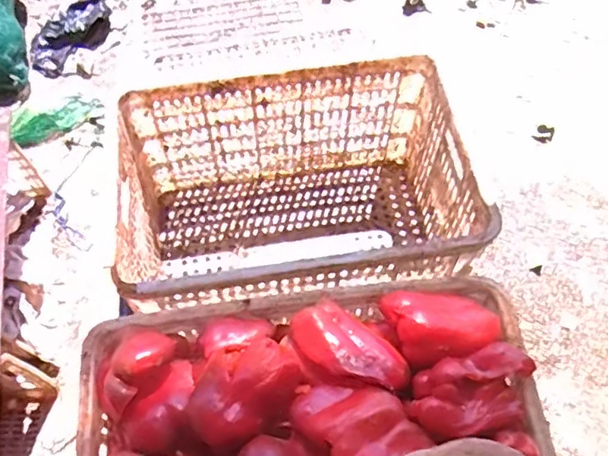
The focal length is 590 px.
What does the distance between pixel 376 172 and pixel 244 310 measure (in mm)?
542

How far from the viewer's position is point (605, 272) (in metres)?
1.682

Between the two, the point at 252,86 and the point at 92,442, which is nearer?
the point at 92,442

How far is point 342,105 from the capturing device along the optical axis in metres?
1.010

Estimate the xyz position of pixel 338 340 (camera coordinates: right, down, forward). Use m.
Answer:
(0.038, 0.126, 0.656)

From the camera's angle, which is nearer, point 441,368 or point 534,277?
point 441,368

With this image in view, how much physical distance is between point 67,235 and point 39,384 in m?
0.475

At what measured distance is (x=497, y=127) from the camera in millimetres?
1907

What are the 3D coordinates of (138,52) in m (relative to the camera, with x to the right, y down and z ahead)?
(-0.593, -0.627, 2.093)

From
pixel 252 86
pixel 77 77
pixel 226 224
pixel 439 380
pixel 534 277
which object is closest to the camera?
pixel 439 380

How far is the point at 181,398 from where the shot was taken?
25.20 inches

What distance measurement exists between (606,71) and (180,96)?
64.89 inches

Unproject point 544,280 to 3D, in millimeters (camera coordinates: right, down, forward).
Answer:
(682, 148, 1675)

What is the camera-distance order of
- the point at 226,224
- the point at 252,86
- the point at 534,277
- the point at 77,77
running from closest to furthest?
the point at 252,86
the point at 226,224
the point at 534,277
the point at 77,77

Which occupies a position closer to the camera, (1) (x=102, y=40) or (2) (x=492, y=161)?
(2) (x=492, y=161)

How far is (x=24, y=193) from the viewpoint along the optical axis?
5.611ft

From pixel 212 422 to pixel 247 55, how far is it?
932 mm

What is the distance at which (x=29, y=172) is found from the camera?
66.47 inches

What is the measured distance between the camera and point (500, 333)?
68.8cm

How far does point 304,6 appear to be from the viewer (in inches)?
69.50

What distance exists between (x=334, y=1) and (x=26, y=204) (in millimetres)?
1312

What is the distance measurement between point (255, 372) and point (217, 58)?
888 millimetres

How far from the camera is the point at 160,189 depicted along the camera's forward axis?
3.671 ft
